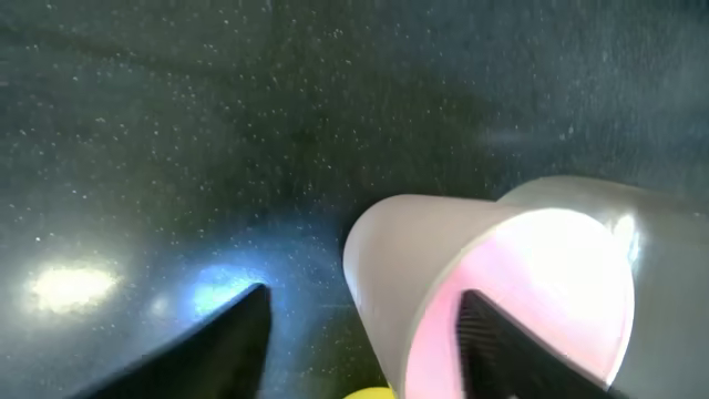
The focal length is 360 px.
The surface at 201,277 and the surface at 485,62: which of them is farther from the lens? the surface at 485,62
The surface at 667,62 and the surface at 309,224: which of them is farther from the lens? the surface at 667,62
The surface at 336,218 and the surface at 665,152: which of them is farther from the lens? the surface at 665,152
